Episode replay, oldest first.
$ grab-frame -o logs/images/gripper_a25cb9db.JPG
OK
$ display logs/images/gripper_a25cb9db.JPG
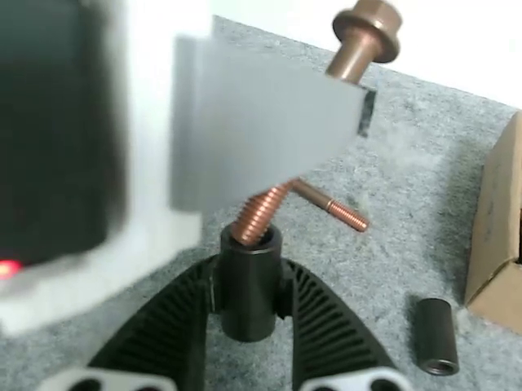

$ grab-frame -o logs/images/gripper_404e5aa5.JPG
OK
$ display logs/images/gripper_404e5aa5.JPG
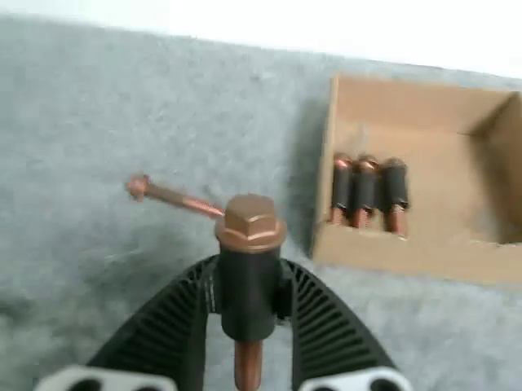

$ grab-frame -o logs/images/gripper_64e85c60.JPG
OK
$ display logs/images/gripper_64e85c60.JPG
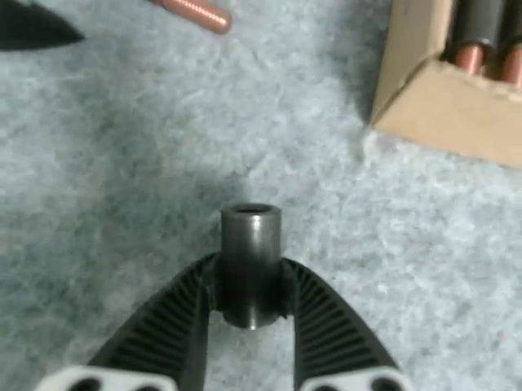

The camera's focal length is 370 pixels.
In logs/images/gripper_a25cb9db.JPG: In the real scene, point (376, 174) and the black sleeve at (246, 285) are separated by 20.2 cm, point to point.
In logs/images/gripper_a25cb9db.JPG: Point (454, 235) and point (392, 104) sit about 16.8 cm from each other.
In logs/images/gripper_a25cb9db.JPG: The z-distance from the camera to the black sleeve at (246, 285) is 10.9 cm.
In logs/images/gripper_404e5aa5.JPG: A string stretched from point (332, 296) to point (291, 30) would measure 37.5 cm.
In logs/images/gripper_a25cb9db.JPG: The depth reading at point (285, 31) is 46.7 cm.
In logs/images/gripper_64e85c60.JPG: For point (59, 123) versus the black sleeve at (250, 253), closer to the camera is the black sleeve at (250, 253).
